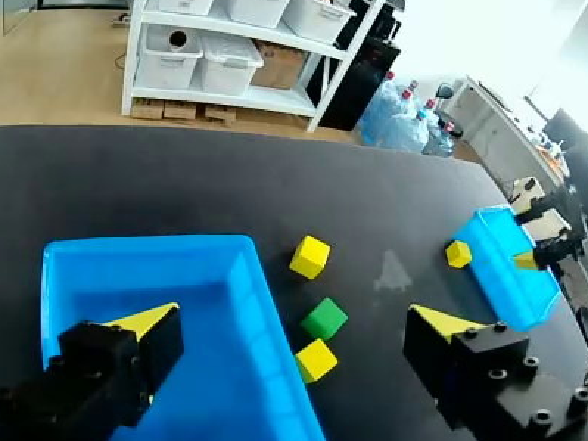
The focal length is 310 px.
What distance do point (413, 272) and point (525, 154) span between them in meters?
3.035

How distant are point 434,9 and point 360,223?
237.1 centimetres

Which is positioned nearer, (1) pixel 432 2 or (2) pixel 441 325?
(2) pixel 441 325

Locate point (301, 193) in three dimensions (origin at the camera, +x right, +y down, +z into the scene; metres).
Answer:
(0.010, -0.036, 0.420)

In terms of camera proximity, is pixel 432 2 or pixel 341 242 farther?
pixel 432 2

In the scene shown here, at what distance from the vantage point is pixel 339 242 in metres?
0.393

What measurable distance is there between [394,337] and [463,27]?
2763 mm

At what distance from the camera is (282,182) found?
0.420 m

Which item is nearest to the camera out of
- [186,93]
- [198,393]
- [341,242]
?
[198,393]

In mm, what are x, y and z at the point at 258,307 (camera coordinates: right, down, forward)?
(-28, 69, 239)

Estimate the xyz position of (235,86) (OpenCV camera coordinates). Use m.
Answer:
(-0.299, -0.672, 1.441)

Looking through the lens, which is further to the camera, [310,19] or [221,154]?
[310,19]

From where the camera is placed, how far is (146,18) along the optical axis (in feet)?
3.275

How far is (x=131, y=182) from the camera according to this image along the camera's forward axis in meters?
0.321

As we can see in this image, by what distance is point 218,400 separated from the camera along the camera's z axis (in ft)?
0.744

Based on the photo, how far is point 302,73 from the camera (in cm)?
178.4

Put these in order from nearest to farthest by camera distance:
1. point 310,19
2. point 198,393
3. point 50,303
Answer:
point 50,303 < point 198,393 < point 310,19

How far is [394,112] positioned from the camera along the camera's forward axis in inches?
70.19

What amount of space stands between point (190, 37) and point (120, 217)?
122.7 cm

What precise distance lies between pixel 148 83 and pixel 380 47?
1291 millimetres

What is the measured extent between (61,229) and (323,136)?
1.774 meters

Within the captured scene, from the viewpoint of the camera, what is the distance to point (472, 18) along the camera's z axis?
1.921 meters

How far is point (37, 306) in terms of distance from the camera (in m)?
0.199
